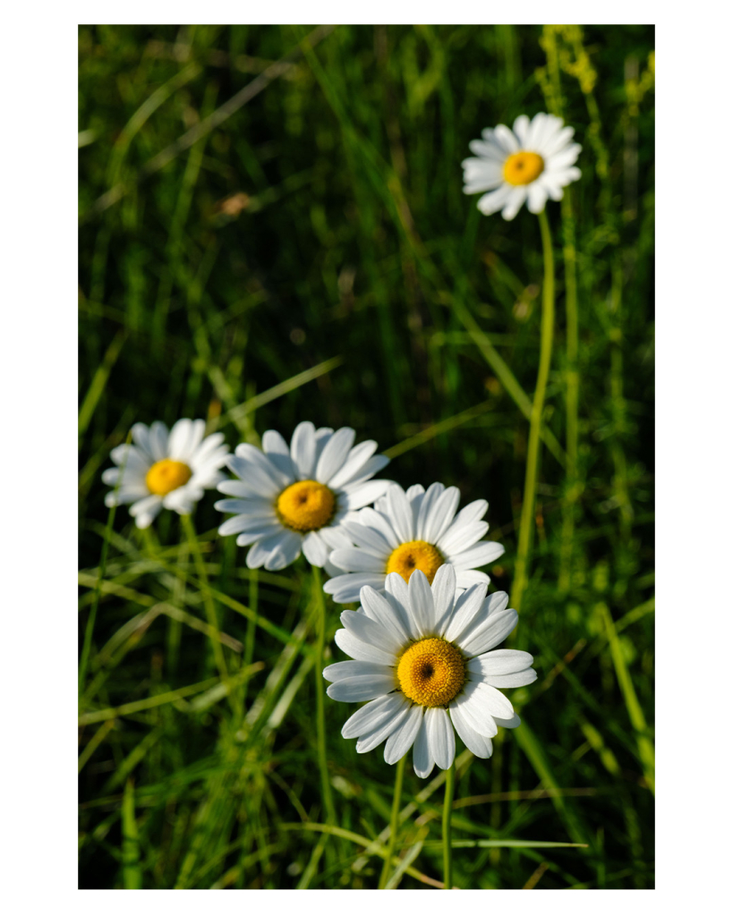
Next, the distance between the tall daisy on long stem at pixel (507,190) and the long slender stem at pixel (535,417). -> 7.9 cm
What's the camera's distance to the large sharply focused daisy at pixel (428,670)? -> 24.1 cm
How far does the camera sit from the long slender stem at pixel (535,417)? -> 34.0 cm
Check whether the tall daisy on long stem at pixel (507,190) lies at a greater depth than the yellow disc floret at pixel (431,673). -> Yep
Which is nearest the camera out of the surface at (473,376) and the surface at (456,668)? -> The surface at (456,668)
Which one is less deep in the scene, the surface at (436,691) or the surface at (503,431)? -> The surface at (436,691)
